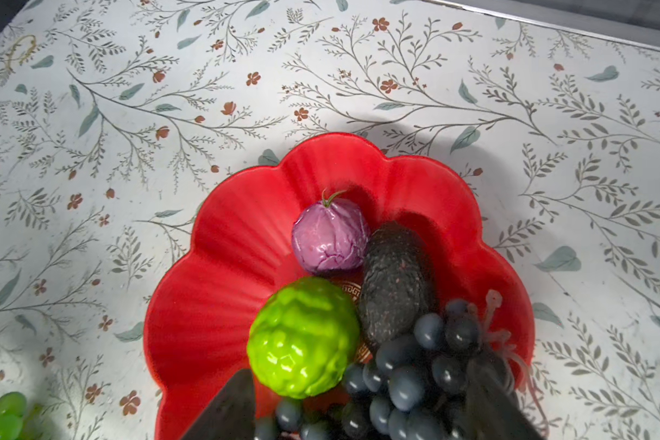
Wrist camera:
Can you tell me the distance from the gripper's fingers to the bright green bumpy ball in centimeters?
13.3 centimetres
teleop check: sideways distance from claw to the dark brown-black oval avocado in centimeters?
right: 2.4 centimetres
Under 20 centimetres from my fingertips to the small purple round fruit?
yes
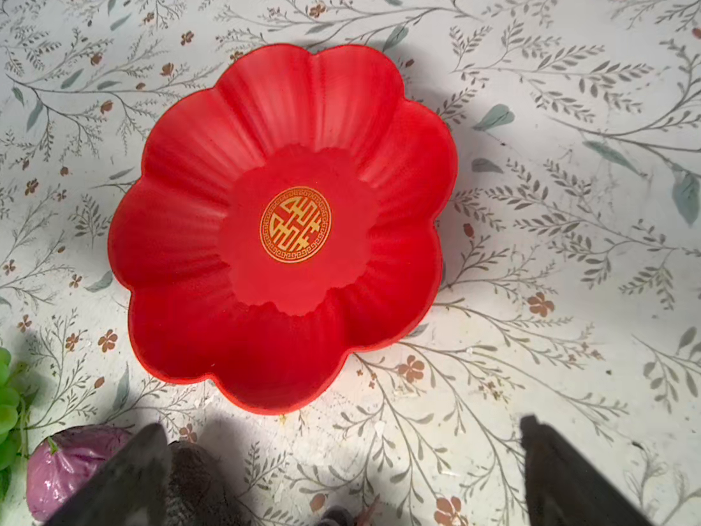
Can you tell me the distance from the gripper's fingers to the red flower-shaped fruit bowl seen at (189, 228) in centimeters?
28.6 centimetres
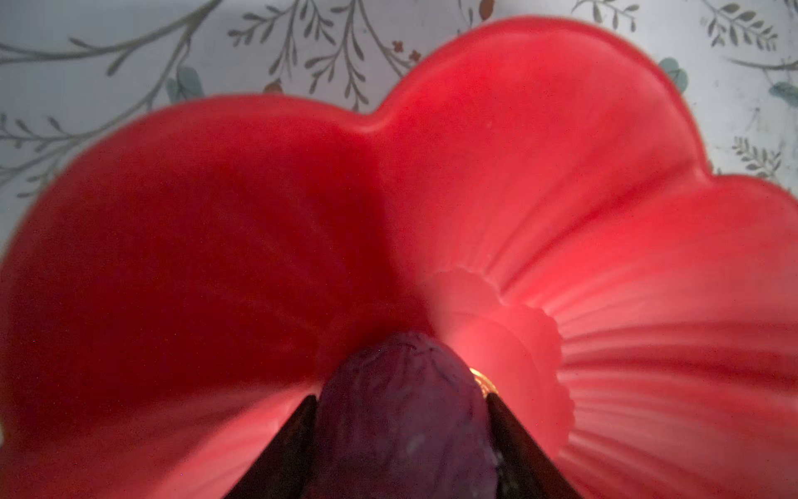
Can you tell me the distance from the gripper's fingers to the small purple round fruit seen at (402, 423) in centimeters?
3.1 centimetres
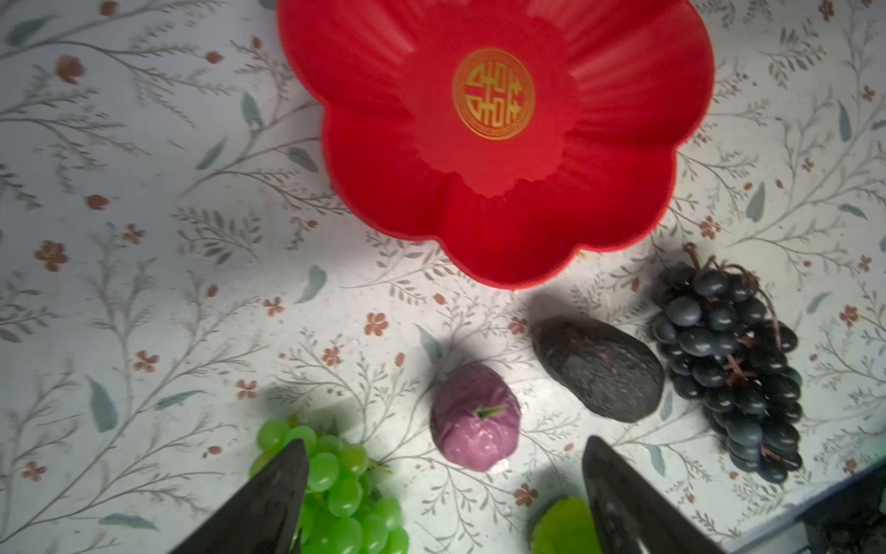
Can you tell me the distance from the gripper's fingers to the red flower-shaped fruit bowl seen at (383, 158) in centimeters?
16.1 centimetres
